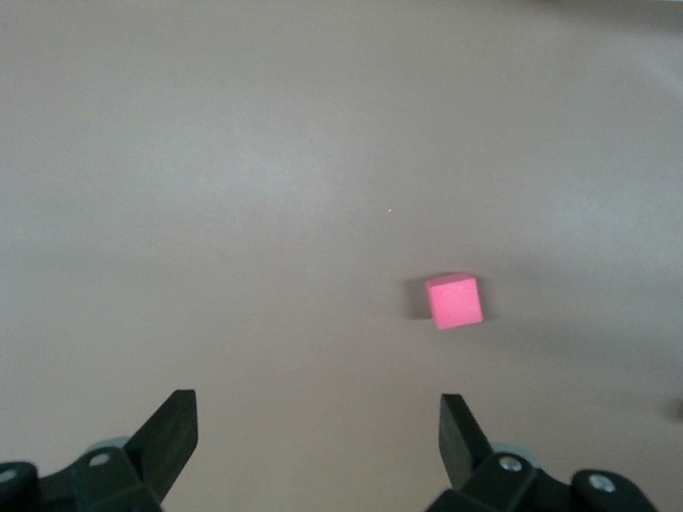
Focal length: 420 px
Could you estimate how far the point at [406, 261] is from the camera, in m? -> About 0.60 m.
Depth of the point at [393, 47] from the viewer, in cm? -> It's 57 cm away.
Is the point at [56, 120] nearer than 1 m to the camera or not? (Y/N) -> Y
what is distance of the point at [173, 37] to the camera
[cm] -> It's about 60 cm away.
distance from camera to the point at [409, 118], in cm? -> 58 cm, roughly.
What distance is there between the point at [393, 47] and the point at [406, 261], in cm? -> Approximately 30 cm.
